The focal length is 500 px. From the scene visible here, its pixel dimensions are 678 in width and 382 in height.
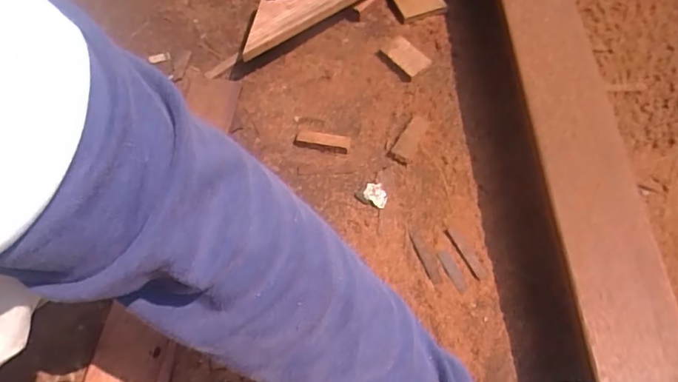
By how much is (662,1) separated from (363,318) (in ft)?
2.402

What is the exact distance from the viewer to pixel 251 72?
2.211 ft

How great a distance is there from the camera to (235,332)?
24.9 cm

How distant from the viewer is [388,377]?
27.8cm

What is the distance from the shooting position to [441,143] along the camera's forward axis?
0.625 metres

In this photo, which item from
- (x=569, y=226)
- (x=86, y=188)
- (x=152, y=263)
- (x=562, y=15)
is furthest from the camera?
(x=562, y=15)

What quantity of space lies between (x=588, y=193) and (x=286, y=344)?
1.228 ft

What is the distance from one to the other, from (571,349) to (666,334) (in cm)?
9.4

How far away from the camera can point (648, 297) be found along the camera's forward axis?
44.6 cm

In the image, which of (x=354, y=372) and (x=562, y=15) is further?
(x=562, y=15)

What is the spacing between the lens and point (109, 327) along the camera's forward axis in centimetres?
49.1

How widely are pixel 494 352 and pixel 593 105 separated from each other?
0.931 feet

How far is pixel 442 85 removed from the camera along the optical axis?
66.1cm

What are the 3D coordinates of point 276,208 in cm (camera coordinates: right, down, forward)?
(-3.0, 0.8, 24.0)

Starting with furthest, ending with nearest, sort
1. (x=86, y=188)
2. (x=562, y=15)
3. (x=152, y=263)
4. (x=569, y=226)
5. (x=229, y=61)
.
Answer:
1. (x=229, y=61)
2. (x=562, y=15)
3. (x=569, y=226)
4. (x=152, y=263)
5. (x=86, y=188)

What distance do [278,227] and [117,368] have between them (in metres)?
0.333

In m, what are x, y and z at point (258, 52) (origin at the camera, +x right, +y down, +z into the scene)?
(-0.102, -0.176, 0.638)

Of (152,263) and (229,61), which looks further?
(229,61)

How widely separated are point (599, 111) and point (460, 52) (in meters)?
0.216

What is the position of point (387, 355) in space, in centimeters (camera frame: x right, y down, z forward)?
(2.7, 9.3, 28.2)

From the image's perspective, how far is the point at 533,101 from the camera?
1.791 ft

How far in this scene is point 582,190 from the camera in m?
0.501

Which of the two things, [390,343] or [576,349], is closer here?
[390,343]
